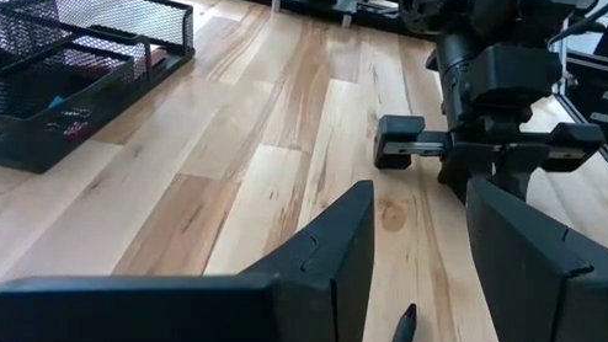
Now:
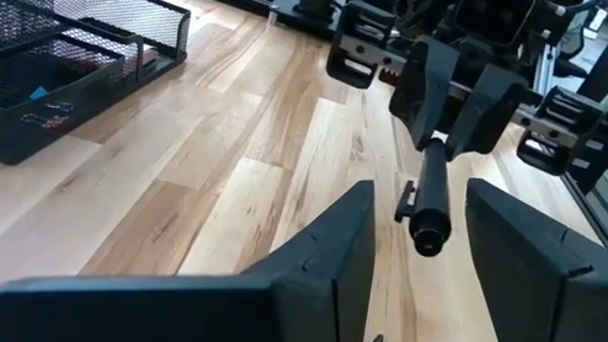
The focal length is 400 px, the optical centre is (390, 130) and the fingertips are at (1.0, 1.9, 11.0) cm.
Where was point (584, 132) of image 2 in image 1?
[605, 84]
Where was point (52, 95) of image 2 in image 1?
[67, 102]
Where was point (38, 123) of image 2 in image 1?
[59, 131]
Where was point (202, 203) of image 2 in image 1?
[225, 193]
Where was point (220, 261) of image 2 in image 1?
[248, 247]
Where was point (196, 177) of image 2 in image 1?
[216, 168]
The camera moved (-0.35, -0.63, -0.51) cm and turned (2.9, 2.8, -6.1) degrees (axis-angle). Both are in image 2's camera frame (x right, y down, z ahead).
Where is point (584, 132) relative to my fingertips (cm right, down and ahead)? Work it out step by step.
Same point in image 1: (605, 84)
Lens distortion: small
Without the rotation = (605, 84) rotated by (-2.9, -2.8, 6.1) degrees = (582, 127)
Parallax in y = 127 - 132 = -5 px, too small to triangulate
Estimated depth ≈ 25.8 cm
Right of the camera = (x - centre x) · depth / focal length = (584 - 390) · 25.8 / 400 = 12.5 cm
Down from the camera = (y - centre y) · depth / focal length = (132 - 130) · 25.8 / 400 = 0.1 cm
Offset = (right, down, depth) - fingertips = (12.5, 0.1, 25.8) - (1.0, 1.9, 11.0) = (11.5, -1.8, 14.8) cm
Between the fingers? no
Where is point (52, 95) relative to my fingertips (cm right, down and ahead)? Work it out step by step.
Same point in image 1: (67, 102)
Lens distortion: small
Without the rotation = (67, 102) rotated by (-2.9, -2.8, 6.1) degrees = (39, 85)
Parallax in x = 39 - 52 = -13 px
Pixels from centre = 39 - 390 = -351 px
Depth = (focal length · move right - pixels from centre · move ahead) / parallax = (400 · (-0.35) - (-351) · (-0.51)) / (-13) = (-140 - 179.01) / (-13) = -319.01 / (-13) = 24.5 cm
Right of the camera ≈ -21.0 cm
Down from the camera ≈ -2.2 cm
Offset = (right, down, depth) - fingertips = (-21.0, -2.2, 24.5) - (1.0, 1.9, 11.0) = (-22.0, -4.1, 13.5) cm
Between the fingers? no
